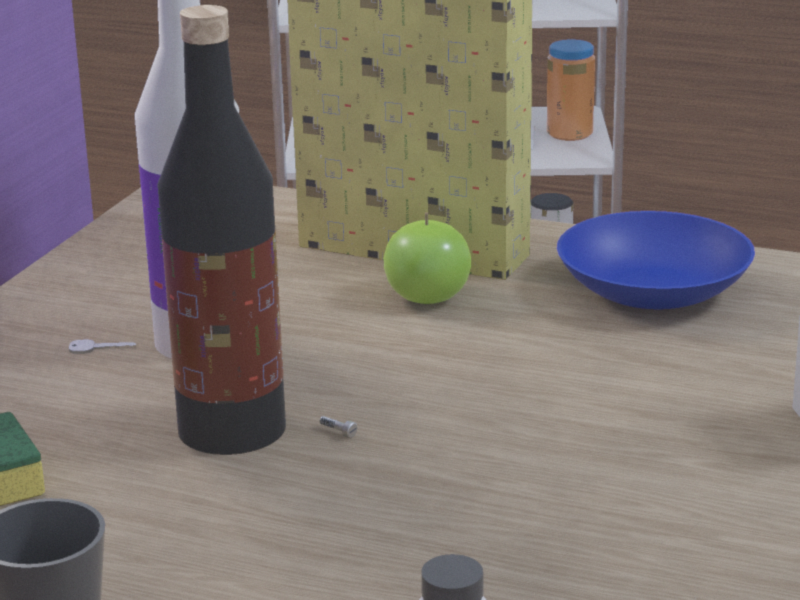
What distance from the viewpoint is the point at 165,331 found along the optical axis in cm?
136.7

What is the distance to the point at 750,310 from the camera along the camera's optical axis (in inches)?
56.30

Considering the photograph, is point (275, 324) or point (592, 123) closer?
point (275, 324)

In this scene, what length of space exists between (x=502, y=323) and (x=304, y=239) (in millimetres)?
227

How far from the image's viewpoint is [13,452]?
3.883 ft

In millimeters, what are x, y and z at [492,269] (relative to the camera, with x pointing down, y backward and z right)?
(-25, -1493, 76)

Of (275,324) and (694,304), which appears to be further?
(694,304)

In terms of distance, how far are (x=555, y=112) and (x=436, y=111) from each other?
5.038 ft

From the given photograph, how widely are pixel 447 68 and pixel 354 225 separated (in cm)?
17.2

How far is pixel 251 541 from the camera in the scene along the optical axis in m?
1.137

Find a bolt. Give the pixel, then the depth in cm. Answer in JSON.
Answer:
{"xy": [343, 427], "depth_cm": 125.1}

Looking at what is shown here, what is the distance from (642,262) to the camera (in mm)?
1507

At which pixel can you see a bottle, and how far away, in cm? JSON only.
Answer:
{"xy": [220, 259], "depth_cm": 117.7}

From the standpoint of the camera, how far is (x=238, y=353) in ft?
3.962

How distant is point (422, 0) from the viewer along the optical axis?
142.3cm

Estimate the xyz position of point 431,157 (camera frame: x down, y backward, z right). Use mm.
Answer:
(-116, -1475, 26)

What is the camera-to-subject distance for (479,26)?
141.1 cm

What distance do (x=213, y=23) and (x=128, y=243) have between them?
0.478m

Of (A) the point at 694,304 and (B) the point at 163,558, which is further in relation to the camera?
(A) the point at 694,304
